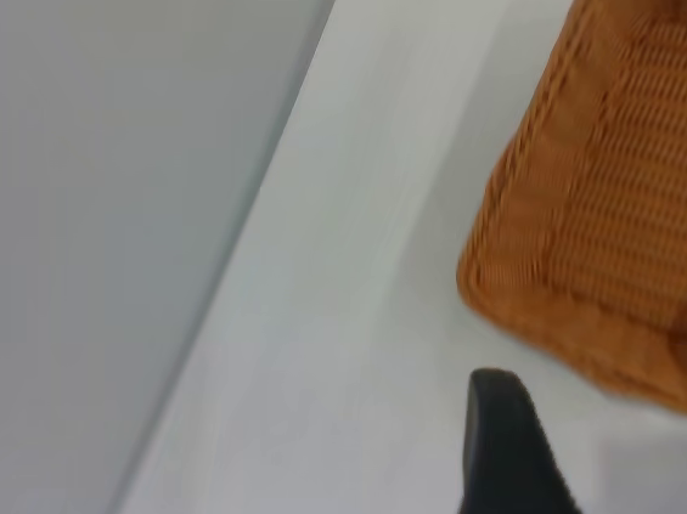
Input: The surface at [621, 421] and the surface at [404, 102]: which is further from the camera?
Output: the surface at [404, 102]
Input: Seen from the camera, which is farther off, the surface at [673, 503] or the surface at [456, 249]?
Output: the surface at [456, 249]
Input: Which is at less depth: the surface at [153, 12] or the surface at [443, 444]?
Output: the surface at [153, 12]
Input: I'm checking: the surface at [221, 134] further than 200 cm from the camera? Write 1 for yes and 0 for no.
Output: 0
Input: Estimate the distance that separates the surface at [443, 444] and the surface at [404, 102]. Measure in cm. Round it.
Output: 32 cm
